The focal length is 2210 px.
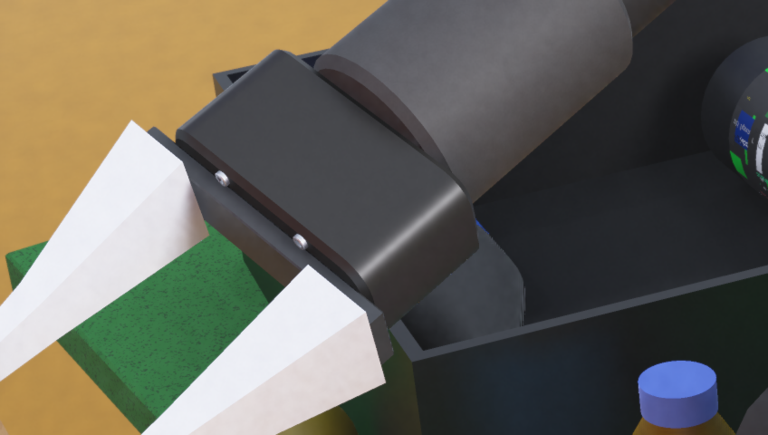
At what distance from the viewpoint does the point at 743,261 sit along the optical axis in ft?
4.046

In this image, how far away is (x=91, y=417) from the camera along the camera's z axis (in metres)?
2.948

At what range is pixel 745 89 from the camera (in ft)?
4.152

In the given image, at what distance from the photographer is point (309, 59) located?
4.212ft

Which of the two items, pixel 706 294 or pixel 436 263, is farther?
pixel 706 294

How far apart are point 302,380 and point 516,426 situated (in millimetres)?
356

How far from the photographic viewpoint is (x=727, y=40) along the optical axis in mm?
1356

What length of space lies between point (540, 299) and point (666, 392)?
378 mm

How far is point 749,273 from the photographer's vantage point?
3.140 ft

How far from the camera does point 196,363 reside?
1.210m

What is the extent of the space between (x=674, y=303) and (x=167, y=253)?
34.9 centimetres

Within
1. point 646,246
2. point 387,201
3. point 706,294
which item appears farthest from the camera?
point 646,246

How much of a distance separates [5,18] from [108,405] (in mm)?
1808

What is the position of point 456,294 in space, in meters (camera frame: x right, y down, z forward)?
(0.036, 0.038, 1.096)

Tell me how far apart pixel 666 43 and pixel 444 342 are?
33.6cm

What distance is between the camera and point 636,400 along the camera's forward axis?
96.0cm

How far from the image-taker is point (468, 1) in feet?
2.095

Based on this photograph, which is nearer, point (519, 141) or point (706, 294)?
point (519, 141)

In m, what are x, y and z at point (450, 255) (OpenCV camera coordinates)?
(0.019, 0.011, 0.629)

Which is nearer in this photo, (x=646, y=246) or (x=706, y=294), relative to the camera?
(x=706, y=294)

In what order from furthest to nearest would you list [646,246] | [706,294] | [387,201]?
[646,246]
[706,294]
[387,201]

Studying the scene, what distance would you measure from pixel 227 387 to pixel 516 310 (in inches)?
20.52

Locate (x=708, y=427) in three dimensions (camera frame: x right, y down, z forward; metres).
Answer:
(0.125, 0.081, 0.850)
